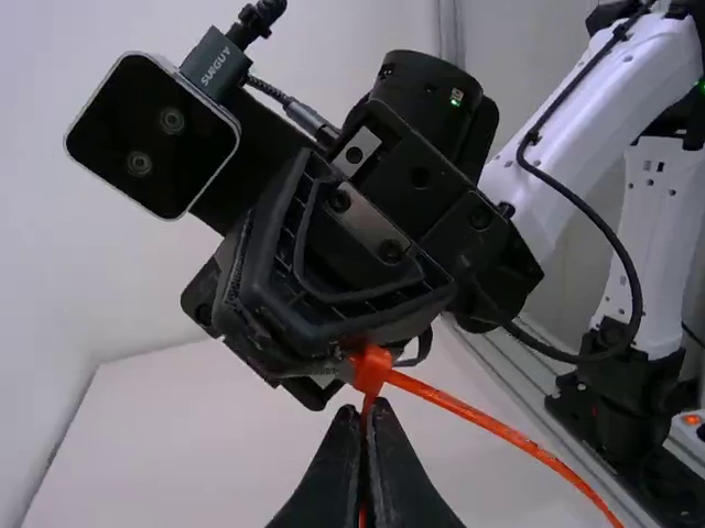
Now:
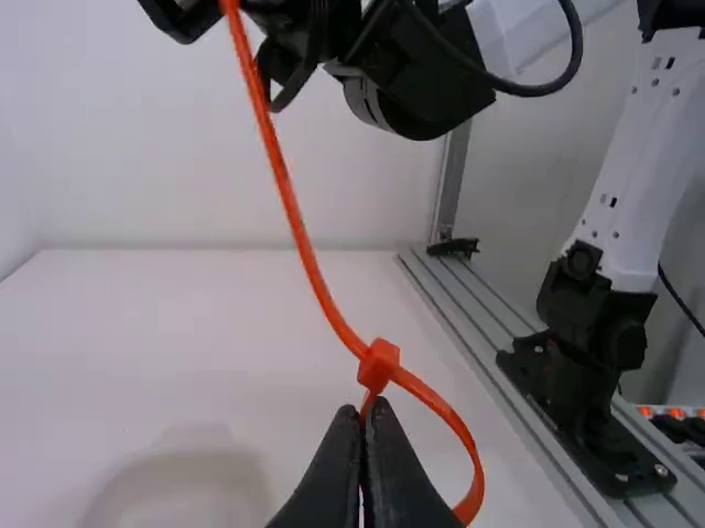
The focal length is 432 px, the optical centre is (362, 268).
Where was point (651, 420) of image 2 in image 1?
[698, 431]
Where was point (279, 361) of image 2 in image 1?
hidden
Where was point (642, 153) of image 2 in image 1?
[646, 240]
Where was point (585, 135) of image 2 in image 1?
hidden
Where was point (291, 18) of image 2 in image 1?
moved
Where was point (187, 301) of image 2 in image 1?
[247, 395]
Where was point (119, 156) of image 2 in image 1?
[149, 267]
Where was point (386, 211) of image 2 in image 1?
hidden
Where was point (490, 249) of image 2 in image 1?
hidden
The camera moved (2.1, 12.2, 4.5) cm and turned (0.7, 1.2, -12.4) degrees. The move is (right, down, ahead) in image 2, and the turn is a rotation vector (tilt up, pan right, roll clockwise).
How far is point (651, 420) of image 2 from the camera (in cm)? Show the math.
Same point in image 1: (698, 431)
Lens distortion: small
Without the rotation = (698, 431) rotated by (-0.7, -1.2, 12.4) degrees = (643, 501)
Parallax in y = 501 - 420 = 81 px
Pixels from centre = 501 - 268 = 233 px
Depth = (focal length · move down - pixels from centre · move ahead) / parallax = (432 · 12.2 - 233 · 4.5) / 81 = (5270.4 - 1048.5) / 81 = 4221.9 / 81 = 52.1 cm
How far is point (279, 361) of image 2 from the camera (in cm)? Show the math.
Same point in image 1: hidden, so can't triangulate
Depth ≈ 54.5 cm
